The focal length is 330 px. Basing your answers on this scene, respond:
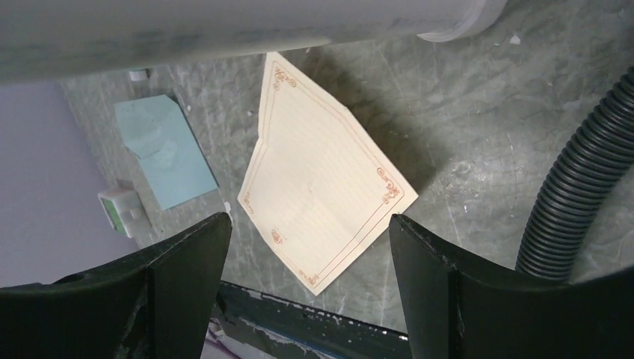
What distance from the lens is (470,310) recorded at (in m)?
0.068

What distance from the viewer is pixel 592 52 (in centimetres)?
14.0

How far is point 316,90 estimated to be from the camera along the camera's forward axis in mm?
218

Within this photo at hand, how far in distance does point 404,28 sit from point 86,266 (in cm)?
88.5

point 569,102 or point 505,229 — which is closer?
point 569,102

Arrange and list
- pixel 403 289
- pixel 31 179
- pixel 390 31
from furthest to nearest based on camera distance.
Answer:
pixel 31 179, pixel 403 289, pixel 390 31

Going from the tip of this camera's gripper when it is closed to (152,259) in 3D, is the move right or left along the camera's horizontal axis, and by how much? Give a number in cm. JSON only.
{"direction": "left", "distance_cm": 4.1}

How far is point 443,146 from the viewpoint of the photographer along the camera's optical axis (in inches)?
7.85

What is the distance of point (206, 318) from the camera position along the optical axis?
119 millimetres

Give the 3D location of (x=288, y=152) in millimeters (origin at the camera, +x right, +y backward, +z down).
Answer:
(-30, -289, -22)

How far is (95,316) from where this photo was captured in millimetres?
61

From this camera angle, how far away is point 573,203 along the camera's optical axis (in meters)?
0.148

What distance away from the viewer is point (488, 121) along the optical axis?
17.7cm

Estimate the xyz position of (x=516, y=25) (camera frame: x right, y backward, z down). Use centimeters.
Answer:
(9.3, -15.3, -7.3)

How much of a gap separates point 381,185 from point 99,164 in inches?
29.92

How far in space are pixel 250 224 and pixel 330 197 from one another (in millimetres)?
154

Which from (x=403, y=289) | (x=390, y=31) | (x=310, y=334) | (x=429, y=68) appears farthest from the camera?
(x=310, y=334)

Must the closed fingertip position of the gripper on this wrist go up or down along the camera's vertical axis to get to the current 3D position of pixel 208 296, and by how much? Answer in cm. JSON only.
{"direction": "down", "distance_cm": 2.5}

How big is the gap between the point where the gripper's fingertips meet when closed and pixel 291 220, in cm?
18.6

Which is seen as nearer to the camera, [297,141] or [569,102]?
[569,102]

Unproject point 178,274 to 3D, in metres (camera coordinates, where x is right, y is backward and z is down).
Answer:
(-0.043, -0.095, 0.029)

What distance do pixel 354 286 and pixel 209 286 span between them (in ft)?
0.690

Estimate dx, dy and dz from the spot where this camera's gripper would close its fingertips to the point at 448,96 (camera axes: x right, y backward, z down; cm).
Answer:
(7.8, -3.7, -6.6)

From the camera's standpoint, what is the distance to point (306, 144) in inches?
10.43

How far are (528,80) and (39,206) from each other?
2.906 ft

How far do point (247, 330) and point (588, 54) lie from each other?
0.532 metres

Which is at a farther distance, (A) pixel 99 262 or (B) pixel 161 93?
(A) pixel 99 262
